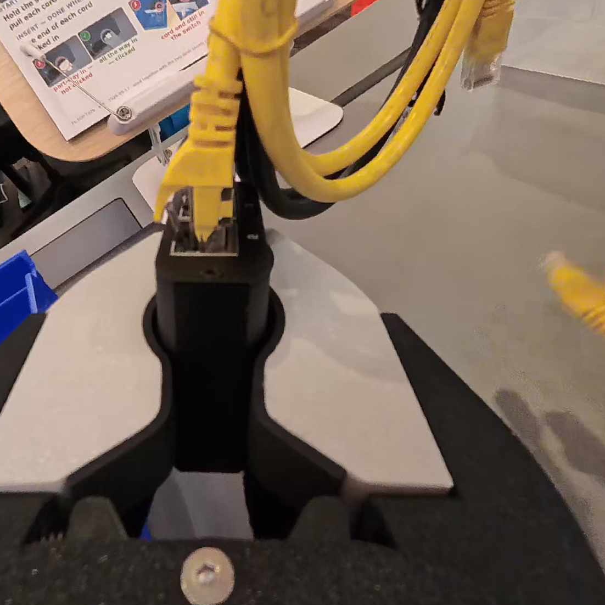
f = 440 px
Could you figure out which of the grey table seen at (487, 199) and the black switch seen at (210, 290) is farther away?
My answer is the grey table.
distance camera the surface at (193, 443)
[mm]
Depth: 95mm.
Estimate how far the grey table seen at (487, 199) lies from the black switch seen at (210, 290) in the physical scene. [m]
Close to 0.315m.
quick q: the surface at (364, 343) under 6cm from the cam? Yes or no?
No.
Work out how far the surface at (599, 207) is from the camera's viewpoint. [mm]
It's roughly 317mm from the lens.
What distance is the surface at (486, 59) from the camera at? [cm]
Roughly 13.2cm from the viewpoint.
